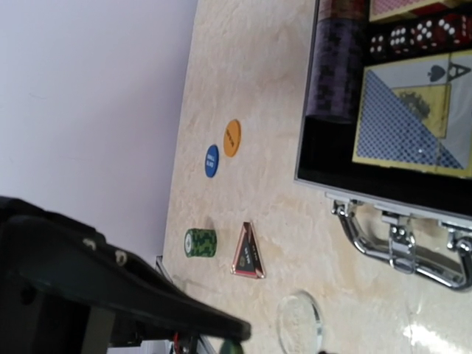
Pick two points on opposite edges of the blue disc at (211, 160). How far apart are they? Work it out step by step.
True span ≈ 4.9 cm
Edge pixels: (211, 145), (211, 178)
Span in the image = 178 - 145 = 33 px
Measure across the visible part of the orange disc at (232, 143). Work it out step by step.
True span ≈ 4.9 cm
Edge pixels: (232, 120), (232, 156)
Span in the image = 156 - 120 = 36 px
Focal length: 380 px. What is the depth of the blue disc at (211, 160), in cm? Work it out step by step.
Depth = focal length × true span / span in the image = 380 × 4.9 / 33 = 56.4 cm
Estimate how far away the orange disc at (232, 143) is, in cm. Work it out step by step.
Depth = focal length × true span / span in the image = 380 × 4.9 / 36 = 51.7 cm
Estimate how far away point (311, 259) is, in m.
0.314
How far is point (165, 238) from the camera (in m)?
0.781
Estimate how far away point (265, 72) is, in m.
0.427
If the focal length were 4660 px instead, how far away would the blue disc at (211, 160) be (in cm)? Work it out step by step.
Depth = focal length × true span / span in the image = 4660 × 4.9 / 33 = 691.9 cm
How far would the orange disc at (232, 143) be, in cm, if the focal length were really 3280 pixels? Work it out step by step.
Depth = focal length × true span / span in the image = 3280 × 4.9 / 36 = 446.4 cm
